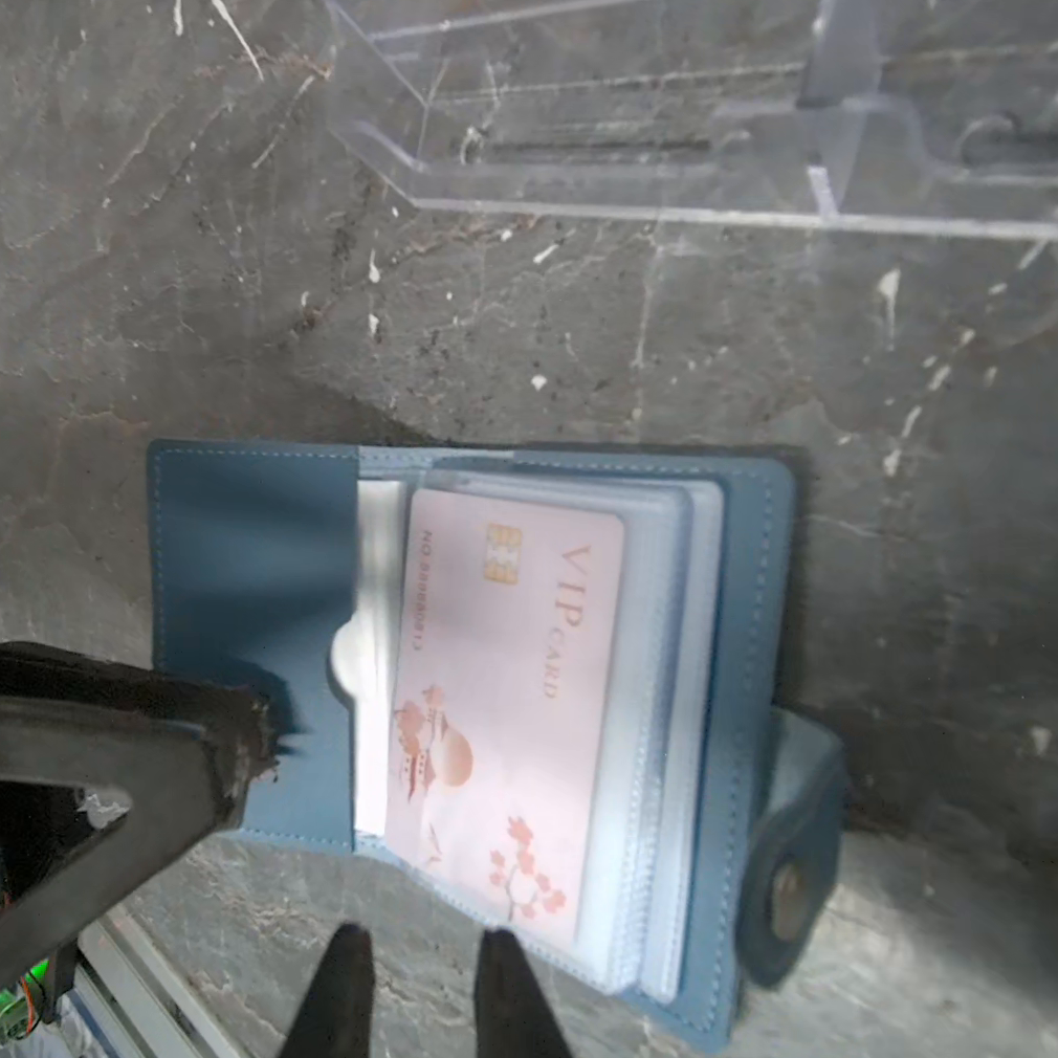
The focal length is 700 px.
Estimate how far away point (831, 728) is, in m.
0.12
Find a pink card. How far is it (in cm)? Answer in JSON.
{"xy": [508, 690], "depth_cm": 15.5}
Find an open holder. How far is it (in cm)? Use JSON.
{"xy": [246, 559], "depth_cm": 18.6}
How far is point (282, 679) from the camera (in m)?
0.19
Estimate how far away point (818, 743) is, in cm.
11.9
